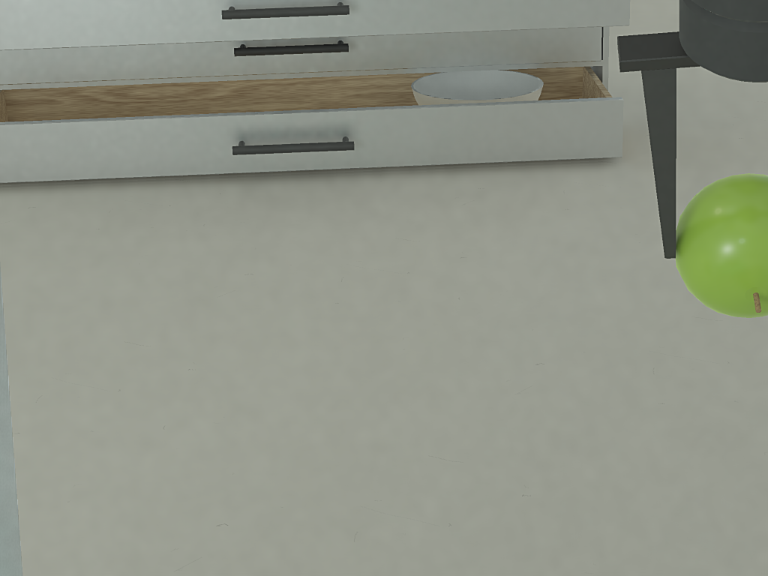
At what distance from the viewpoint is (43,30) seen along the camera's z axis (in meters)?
1.913

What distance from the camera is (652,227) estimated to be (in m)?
1.796

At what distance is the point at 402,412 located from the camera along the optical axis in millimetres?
1362

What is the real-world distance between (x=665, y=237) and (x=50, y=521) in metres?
0.636

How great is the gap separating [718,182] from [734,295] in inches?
2.06

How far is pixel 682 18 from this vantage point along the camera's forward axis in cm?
63.9

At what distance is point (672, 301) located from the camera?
62.35 inches

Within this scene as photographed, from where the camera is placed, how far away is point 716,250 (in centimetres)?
71.5

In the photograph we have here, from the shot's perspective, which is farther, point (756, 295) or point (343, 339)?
point (343, 339)

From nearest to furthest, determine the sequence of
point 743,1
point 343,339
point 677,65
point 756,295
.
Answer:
1. point 743,1
2. point 677,65
3. point 756,295
4. point 343,339

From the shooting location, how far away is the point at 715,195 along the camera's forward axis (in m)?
0.724

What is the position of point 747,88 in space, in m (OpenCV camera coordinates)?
(0.534, -0.293, 2.379)

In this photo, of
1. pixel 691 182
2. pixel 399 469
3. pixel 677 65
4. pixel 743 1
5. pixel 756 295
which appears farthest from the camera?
pixel 691 182

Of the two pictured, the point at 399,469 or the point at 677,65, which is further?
the point at 399,469

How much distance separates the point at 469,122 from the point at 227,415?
2.453 feet

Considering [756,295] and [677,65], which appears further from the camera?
[756,295]

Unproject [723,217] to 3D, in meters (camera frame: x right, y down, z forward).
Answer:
(0.150, -0.031, 0.715)

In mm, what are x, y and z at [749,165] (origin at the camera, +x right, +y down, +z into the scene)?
(454, -152, 2010)

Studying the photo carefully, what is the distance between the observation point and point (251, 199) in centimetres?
194.0

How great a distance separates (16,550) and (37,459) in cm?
75.7

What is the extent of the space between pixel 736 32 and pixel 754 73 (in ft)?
0.066

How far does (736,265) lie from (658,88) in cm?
9.7

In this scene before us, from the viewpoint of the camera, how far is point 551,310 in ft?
5.155
